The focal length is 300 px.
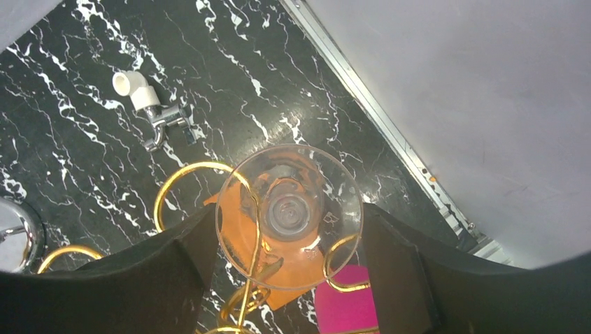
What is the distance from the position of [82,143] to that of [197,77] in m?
0.222

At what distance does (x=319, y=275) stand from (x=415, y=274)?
0.073m

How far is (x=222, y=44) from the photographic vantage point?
486 mm

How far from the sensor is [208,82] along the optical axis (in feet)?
1.606

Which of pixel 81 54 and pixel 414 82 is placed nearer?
pixel 414 82

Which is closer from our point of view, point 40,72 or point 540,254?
point 540,254

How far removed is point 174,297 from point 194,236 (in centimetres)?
2.2

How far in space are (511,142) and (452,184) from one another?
0.233m

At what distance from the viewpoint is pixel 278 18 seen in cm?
48.2

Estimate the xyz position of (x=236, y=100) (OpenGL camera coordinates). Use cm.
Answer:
(-9.5, 10.7, -49.1)

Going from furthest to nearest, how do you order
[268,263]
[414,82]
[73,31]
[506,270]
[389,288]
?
[73,31] > [414,82] > [268,263] > [389,288] > [506,270]

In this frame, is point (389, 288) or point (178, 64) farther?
point (178, 64)

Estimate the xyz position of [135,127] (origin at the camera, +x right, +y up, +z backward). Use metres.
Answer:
(-0.262, 0.065, -0.495)

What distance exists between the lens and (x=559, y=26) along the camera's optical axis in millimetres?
144

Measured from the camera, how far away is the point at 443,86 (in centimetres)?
27.4

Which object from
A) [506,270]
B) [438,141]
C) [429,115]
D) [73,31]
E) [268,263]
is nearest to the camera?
[506,270]

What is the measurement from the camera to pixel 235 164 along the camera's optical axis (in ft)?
1.632

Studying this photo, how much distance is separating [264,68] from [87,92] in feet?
0.960

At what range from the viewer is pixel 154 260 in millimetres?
78

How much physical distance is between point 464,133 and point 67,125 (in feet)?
1.904

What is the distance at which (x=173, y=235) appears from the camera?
0.099 metres

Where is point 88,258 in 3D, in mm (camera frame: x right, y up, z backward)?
(-351, -155, -508)

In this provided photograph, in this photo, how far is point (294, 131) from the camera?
0.493 m
